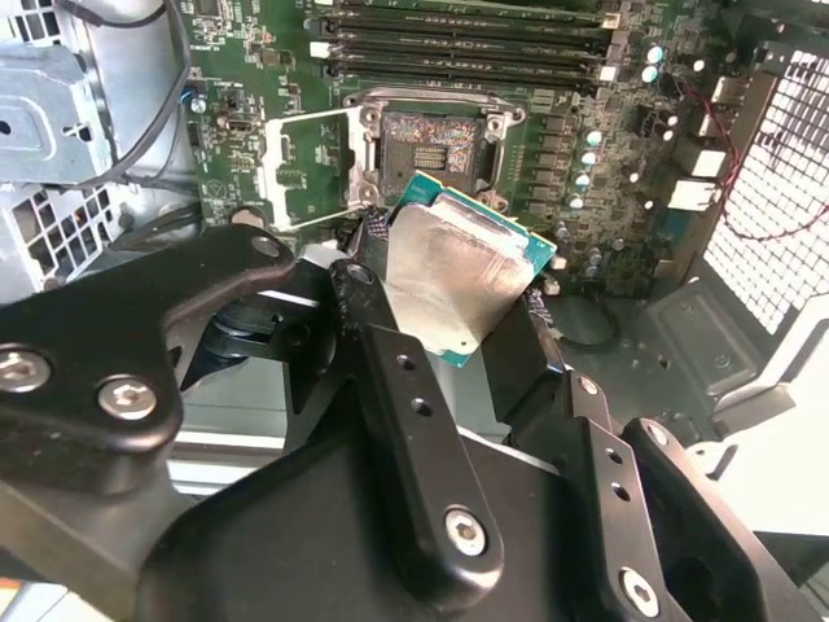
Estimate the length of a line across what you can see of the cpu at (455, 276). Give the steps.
Physical size ≈ 4.1 cm
Opposite edges: (387, 238), (509, 307)
Size in the image = √((509 - 387)² + (307 - 238)²) = 140 px
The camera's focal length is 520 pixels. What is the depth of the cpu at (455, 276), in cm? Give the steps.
Depth = focal length × physical size / size in the image = 520 × 4.1 / 140 = 15.2 cm
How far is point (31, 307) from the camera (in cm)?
6.5
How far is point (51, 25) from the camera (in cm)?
26.8
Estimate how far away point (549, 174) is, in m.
0.304
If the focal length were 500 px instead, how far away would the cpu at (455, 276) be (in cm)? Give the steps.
Depth = focal length × physical size / size in the image = 500 × 4.1 / 140 = 14.6 cm
